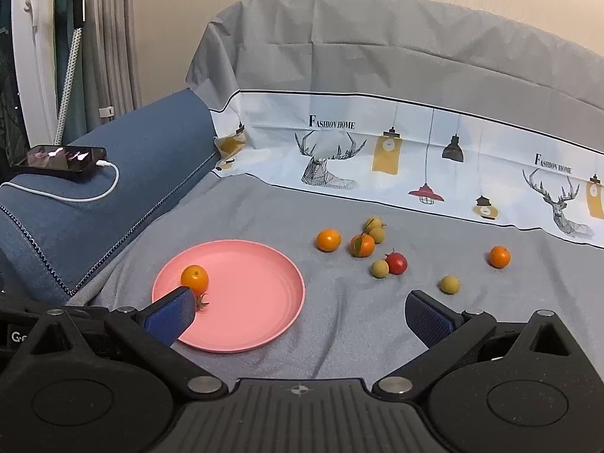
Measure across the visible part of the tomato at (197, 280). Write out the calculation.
Real size: about 3.8 cm
Opposite edges: (183, 270), (207, 287)
Size in the image = sqrt((207 - 183)^2 + (287 - 270)^2) = 29 px
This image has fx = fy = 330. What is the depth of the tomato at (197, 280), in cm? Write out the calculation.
Depth = focal length * real size / size in the image = 330 * 3.8 / 29 = 43.2 cm
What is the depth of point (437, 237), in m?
0.55
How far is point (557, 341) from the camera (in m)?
0.06
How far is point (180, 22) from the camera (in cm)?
89.6
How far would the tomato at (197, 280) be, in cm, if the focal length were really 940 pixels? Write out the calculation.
Depth = focal length * real size / size in the image = 940 * 3.8 / 29 = 123.2 cm
